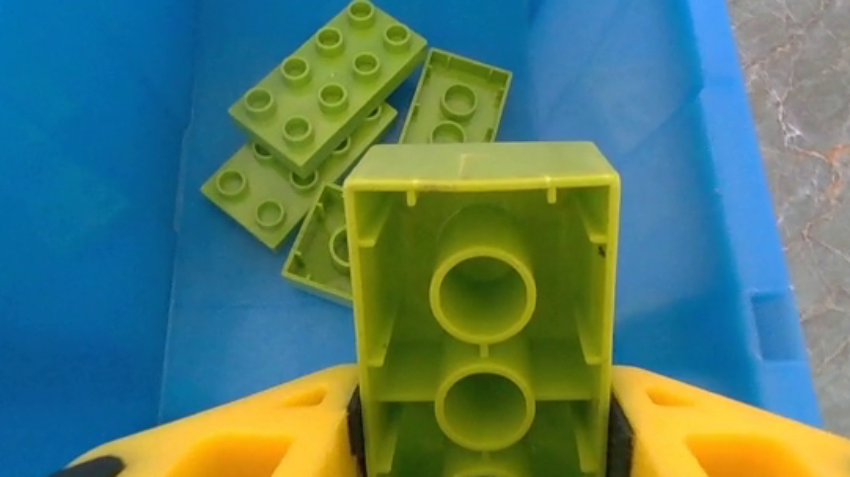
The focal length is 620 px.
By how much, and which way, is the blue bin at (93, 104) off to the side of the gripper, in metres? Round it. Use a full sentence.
I need to move sideways to line up with the blue bin at (93, 104), and the move is 0.09 m to the left.
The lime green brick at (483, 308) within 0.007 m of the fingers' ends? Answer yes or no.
no
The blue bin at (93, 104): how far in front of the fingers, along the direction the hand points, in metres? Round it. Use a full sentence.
Along the tool axis, the blue bin at (93, 104) sits beyond the tool tip by 0.06 m.
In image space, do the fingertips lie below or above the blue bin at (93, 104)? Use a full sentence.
In the shot, the fingertips are below the blue bin at (93, 104).
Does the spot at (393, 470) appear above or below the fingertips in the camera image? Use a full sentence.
The spot at (393, 470) appears below the fingertips in the camera image.
